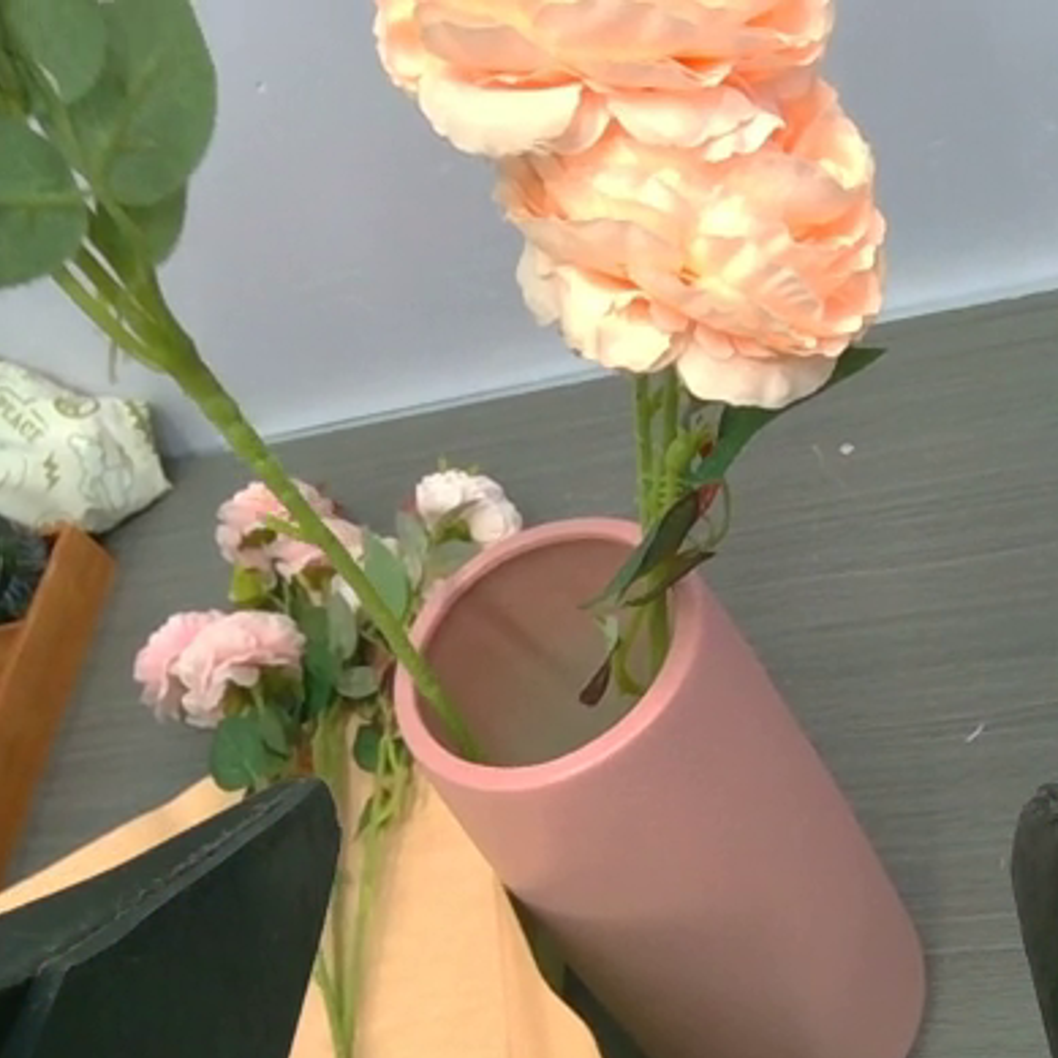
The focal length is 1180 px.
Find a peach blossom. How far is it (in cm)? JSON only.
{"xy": [697, 270], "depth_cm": 20.7}
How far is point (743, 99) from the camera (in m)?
0.196
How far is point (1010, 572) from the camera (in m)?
0.608
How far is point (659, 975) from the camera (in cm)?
35.4
